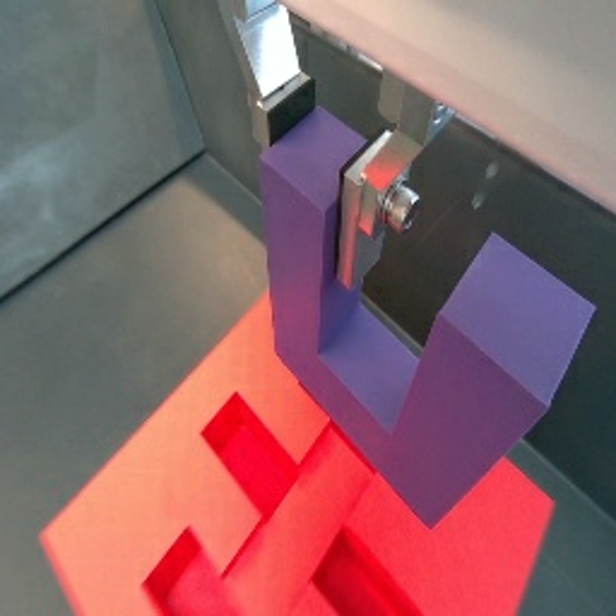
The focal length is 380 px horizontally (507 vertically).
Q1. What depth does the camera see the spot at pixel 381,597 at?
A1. The depth is 9.8 inches.

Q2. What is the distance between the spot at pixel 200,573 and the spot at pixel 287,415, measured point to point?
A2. Straight line: 4.0 inches.

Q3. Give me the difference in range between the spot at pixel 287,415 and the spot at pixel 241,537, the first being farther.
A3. Around 1.5 inches deeper.

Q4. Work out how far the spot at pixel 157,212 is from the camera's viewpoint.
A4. The camera is 17.1 inches from the spot at pixel 157,212.

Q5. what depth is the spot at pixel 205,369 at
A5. It's about 11.1 inches away.

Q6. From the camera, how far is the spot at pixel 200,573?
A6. I'd estimate 10.2 inches.

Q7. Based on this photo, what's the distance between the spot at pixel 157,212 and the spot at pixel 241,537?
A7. Somewhere around 12.1 inches.

